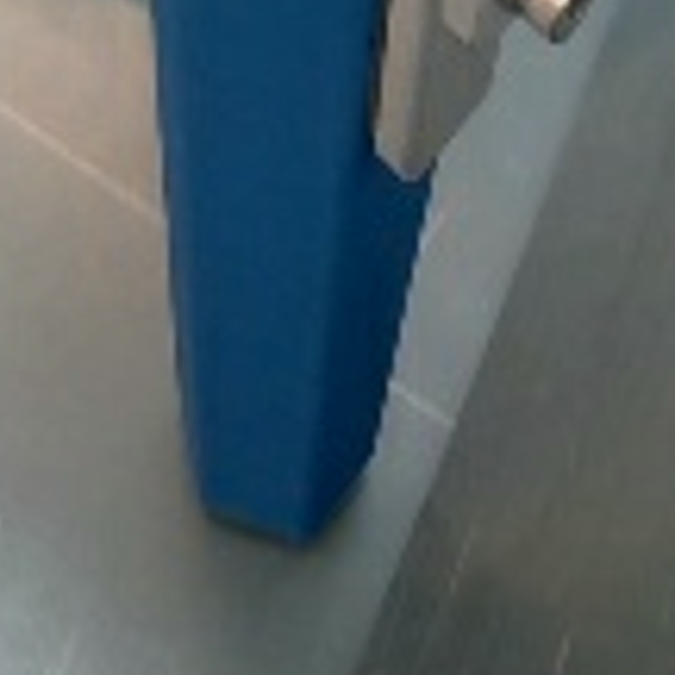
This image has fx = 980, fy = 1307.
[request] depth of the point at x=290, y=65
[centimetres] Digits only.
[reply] 13.2
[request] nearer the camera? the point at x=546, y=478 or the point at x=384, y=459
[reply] point at x=546, y=478
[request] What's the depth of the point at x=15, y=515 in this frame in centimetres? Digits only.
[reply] 24.0
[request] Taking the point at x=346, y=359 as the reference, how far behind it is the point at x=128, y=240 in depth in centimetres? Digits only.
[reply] 8.0
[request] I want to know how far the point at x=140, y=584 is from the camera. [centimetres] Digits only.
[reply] 23.8
